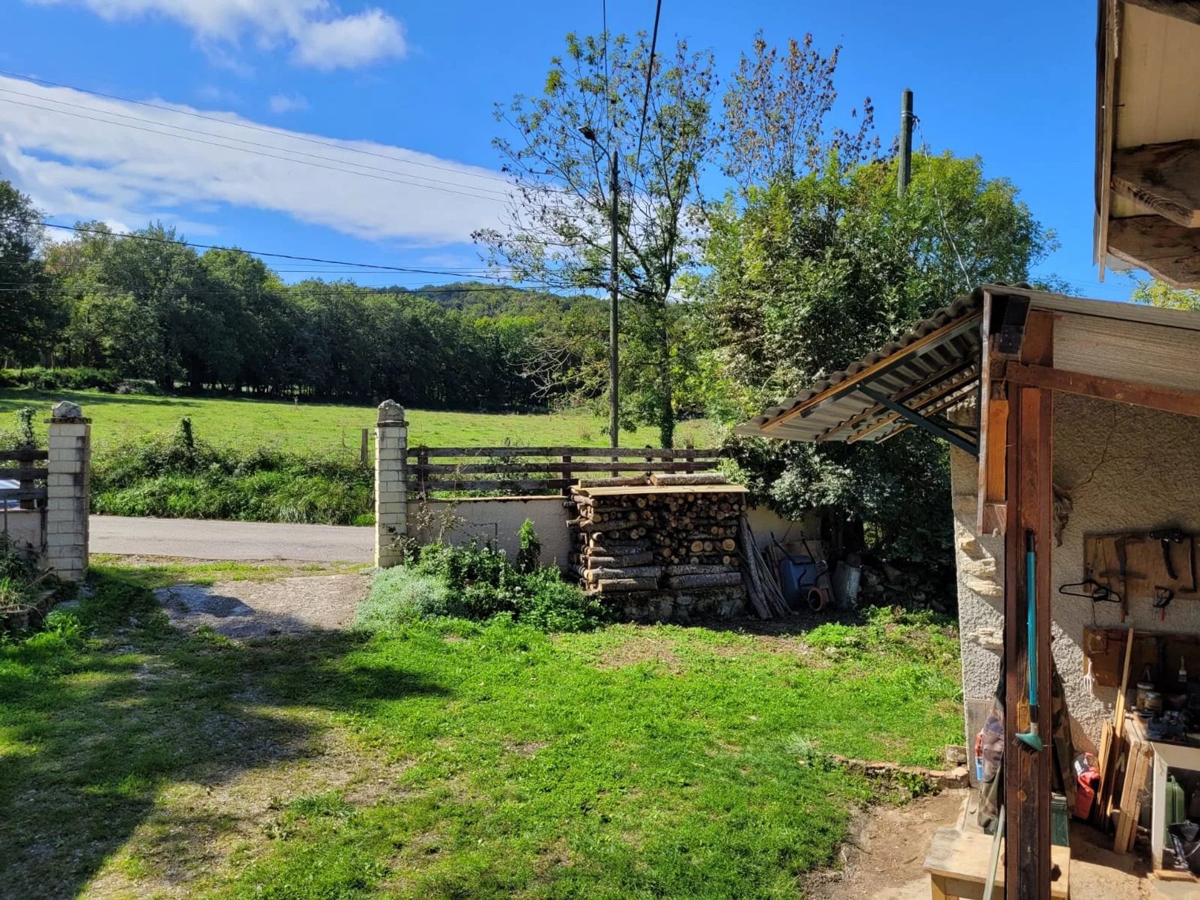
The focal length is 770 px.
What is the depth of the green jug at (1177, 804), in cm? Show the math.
Opposite edges: (1174, 776), (1174, 824)
True size ≈ 24.8 cm
Size in pixels = 824 − 776 = 48 px
Depth = focal length × true size / size in pixels = 770 × 24.8 / 48 = 397.8 cm
